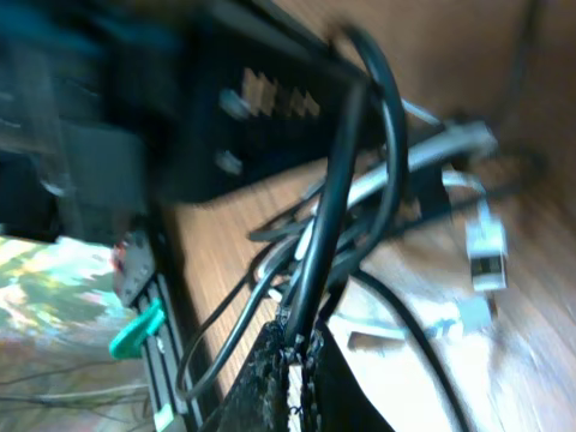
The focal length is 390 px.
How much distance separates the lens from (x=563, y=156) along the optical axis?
0.175 metres

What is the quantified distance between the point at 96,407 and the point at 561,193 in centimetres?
155.3

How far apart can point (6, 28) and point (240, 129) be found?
63 millimetres

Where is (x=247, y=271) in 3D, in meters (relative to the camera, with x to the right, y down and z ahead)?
(-0.032, 0.044, 0.307)

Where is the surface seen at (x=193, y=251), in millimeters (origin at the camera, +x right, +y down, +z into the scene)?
(-88, 33, 365)

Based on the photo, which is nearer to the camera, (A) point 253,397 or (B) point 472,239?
(A) point 253,397

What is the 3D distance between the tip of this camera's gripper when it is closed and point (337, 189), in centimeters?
4.3

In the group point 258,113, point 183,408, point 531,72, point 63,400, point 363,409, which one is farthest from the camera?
point 63,400

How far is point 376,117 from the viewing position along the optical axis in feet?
0.416

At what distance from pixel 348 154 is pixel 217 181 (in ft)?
0.152

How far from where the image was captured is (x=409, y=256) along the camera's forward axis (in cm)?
21.6

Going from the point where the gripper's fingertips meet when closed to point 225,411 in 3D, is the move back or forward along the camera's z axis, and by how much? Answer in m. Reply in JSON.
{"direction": "back", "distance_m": 0.034}

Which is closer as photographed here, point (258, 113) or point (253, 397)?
point (253, 397)

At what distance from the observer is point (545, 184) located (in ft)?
0.581

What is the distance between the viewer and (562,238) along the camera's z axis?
0.554 feet

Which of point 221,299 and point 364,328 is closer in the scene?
point 364,328

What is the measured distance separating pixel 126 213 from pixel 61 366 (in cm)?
154.2

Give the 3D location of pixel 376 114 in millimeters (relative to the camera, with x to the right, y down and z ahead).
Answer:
(28, -33, 126)

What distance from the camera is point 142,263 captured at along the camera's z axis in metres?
0.368

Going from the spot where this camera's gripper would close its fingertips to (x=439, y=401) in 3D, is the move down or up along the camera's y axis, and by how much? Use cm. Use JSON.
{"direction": "down", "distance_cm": 5.6}

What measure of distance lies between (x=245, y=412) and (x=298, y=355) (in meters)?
0.021

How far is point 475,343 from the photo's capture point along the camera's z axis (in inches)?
7.24

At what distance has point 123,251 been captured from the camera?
15.66 inches

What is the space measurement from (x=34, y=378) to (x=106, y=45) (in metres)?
1.562

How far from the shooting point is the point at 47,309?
128.0 cm

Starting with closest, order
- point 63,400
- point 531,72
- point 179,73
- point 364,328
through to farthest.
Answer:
point 179,73, point 531,72, point 364,328, point 63,400

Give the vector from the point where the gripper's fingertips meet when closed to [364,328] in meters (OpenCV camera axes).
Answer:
(0.045, 0.031, 0.132)
